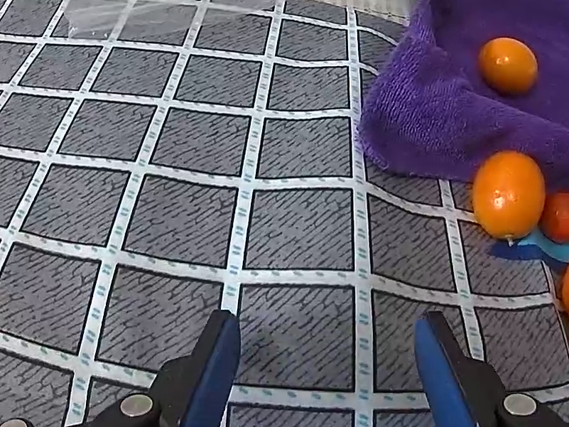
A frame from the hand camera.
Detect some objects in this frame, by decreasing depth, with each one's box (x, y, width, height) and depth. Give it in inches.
1. orange fruit: [478, 37, 60, 58], 8.3 in
2. orange fruit: [472, 151, 73, 88], 6.2 in

